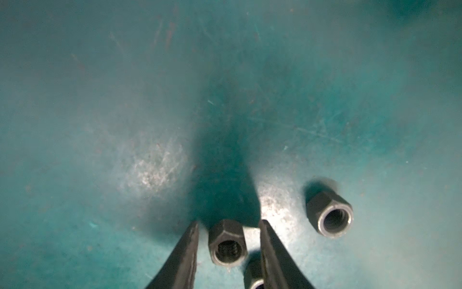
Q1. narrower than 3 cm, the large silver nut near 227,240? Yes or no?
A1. yes

